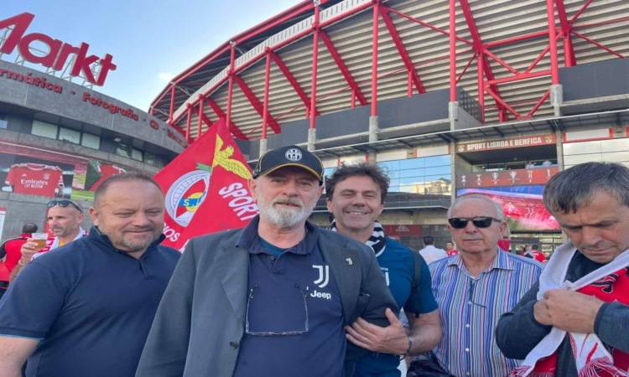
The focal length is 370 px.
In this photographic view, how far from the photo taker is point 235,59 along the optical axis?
1228 inches

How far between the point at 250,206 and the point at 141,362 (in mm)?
2572

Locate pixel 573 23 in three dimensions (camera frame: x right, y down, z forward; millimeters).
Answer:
(14765, -9452, 21359)

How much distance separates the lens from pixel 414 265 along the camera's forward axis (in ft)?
7.79

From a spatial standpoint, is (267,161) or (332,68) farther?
(332,68)

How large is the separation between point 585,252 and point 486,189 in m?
20.9

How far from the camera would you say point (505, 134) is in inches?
816

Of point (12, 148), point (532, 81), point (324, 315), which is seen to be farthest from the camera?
point (532, 81)

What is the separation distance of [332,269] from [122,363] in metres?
1.21

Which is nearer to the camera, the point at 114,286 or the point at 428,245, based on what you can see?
the point at 114,286

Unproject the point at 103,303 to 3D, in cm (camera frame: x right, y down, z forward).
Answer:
(-112, 61, 199)

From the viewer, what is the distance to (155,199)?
2406mm

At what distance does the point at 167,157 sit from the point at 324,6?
15.5 m

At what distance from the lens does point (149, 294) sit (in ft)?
7.06

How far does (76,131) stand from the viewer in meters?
21.7

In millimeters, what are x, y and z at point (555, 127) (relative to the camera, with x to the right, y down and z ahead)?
(12320, -3107, 19125)

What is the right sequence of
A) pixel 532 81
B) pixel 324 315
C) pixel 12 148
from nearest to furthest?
1. pixel 324 315
2. pixel 12 148
3. pixel 532 81

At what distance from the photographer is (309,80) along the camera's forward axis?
95.8 ft

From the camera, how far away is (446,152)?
22000mm

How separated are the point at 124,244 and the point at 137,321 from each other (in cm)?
46

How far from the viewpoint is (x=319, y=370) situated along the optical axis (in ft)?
5.21

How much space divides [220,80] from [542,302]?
3295cm

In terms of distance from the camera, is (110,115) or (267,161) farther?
(110,115)
